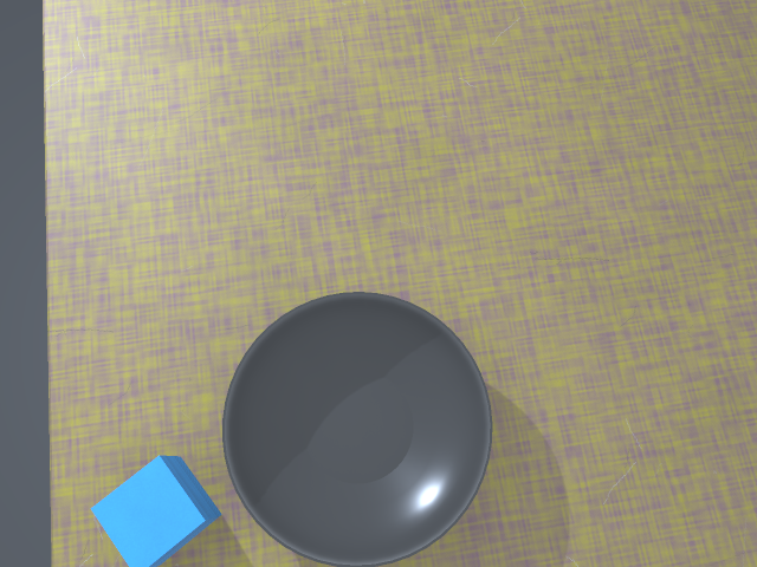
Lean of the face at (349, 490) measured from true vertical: 68°
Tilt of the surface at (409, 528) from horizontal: 43°
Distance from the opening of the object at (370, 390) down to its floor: 3.1 cm
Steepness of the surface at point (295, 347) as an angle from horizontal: 35°
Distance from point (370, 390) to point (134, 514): 12.6 cm
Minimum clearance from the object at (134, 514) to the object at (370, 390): 1.7 cm
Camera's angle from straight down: 16°
